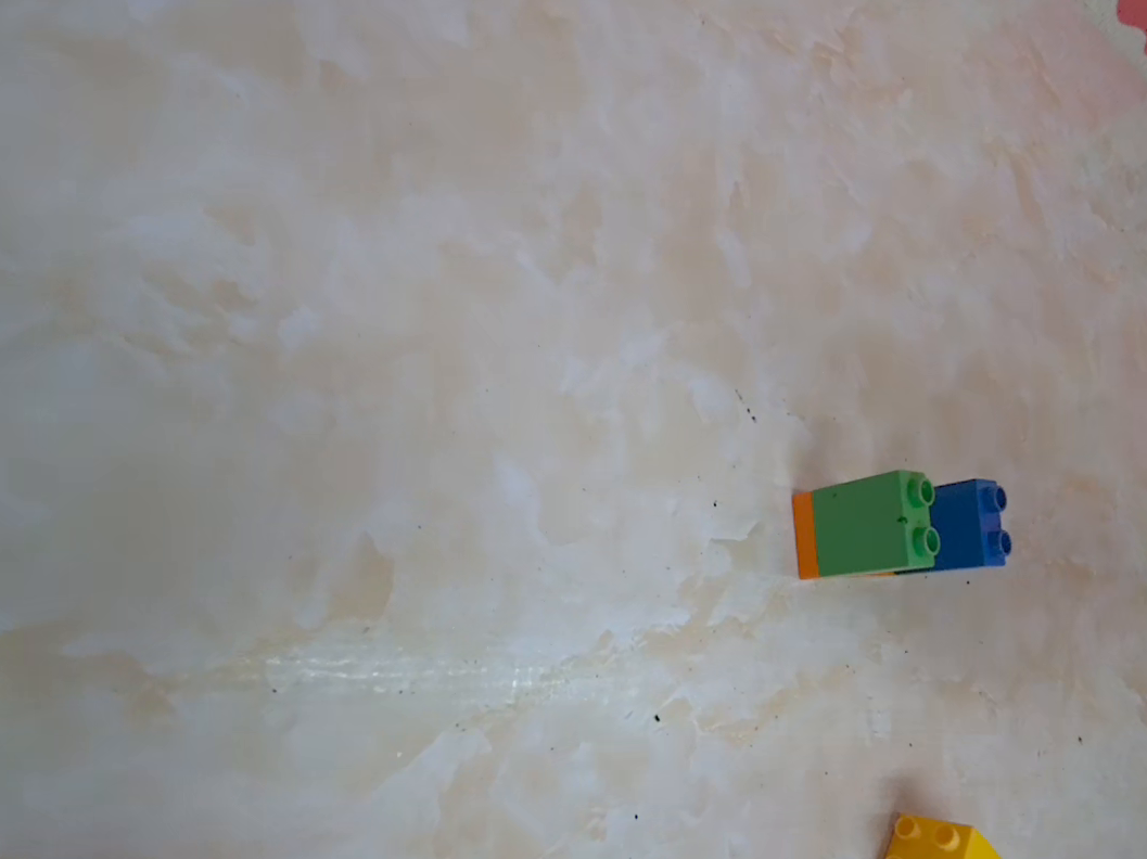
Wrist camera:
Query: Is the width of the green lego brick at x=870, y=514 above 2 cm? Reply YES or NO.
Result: YES
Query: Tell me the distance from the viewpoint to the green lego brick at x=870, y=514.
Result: Roughly 26 cm.
